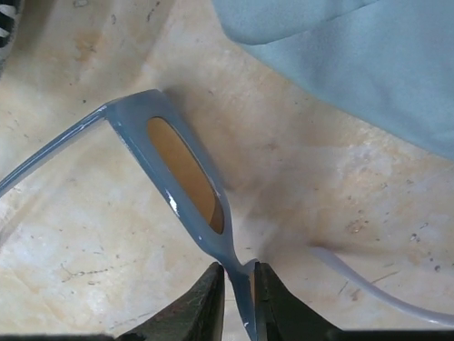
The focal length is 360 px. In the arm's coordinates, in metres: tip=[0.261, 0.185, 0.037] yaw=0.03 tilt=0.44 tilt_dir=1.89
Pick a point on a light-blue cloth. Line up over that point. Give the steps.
Light-blue cloth: at (442, 72)
Going straight down, the gripper lands at: (240, 268)
Gap right in the picture ~ 0.067 m
Gap up in the picture ~ 0.077 m
Picture right, in the arm's axes = (cos(yaw), sin(yaw)) = (cos(0.03), sin(0.03)) = (1.000, 0.030)
Picture up, in the arm's axes = (-sin(yaw), cos(yaw)) = (-0.030, 1.000)
Move = gap right * picture right + gap up * picture up = 0.067 * (1.000, 0.030) + 0.077 * (-0.030, 1.000) = (0.065, 0.079) m
Target = tip + move = (0.261, 0.185) + (0.065, 0.079) = (0.326, 0.264) m
Length of the move = sqrt(0.065**2 + 0.079**2) = 0.102 m
Already lined up (within 0.02 m)? 0.102 >= 0.02, so no
